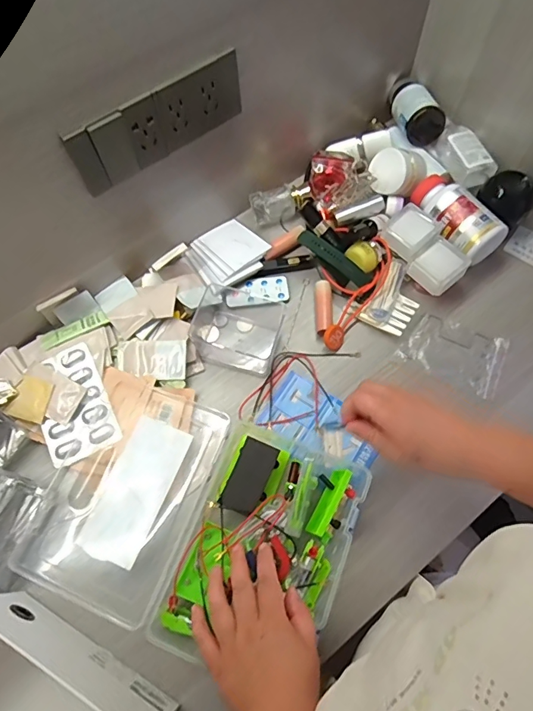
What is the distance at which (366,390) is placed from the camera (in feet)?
1.454

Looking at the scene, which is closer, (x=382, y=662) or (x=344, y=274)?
(x=382, y=662)

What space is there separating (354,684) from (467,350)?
0.398m

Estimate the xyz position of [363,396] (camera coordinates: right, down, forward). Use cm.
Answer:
(9.2, 3.9, 43.8)

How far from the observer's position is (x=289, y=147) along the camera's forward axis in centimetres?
69.4

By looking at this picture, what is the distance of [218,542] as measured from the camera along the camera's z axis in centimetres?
47.5

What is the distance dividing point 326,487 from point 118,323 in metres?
0.326

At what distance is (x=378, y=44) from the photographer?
67.0 centimetres

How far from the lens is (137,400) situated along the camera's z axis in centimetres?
55.5

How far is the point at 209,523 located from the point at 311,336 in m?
0.259

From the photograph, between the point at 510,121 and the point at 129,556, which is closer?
the point at 129,556

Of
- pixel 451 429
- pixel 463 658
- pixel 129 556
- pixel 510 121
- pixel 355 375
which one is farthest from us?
pixel 510 121

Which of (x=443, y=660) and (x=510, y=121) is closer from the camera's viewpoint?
(x=443, y=660)

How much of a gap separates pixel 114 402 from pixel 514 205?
0.573m

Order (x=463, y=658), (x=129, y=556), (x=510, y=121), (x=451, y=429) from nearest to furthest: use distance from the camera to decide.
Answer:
(x=463, y=658), (x=451, y=429), (x=129, y=556), (x=510, y=121)

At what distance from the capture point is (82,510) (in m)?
0.505

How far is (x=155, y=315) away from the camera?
0.582m

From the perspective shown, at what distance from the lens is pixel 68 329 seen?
1.941ft

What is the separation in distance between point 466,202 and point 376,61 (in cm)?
27.3

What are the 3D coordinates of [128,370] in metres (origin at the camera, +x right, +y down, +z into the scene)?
(-0.171, 0.018, 0.574)

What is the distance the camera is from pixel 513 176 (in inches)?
24.02

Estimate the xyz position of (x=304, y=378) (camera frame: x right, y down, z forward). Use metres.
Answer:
(0.048, 0.029, 0.577)

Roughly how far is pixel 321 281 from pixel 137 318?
24.2cm
